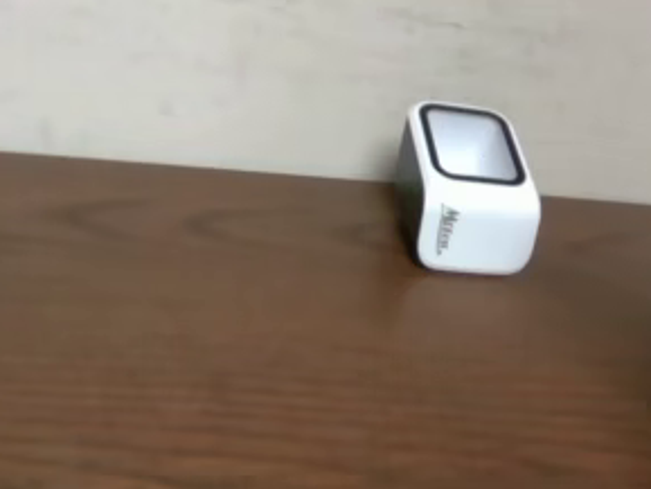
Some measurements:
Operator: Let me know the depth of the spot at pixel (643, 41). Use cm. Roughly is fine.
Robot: Roughly 63 cm
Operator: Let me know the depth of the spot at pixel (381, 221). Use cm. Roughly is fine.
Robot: Roughly 58 cm
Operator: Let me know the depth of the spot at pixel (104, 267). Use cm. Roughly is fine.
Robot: Roughly 46 cm
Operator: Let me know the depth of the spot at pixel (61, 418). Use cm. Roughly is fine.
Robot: Roughly 34 cm
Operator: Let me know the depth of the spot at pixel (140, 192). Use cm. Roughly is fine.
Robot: Roughly 56 cm
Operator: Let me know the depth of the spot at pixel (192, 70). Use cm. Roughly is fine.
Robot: Roughly 57 cm
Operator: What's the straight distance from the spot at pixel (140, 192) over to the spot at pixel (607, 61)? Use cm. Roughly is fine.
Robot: Roughly 40 cm
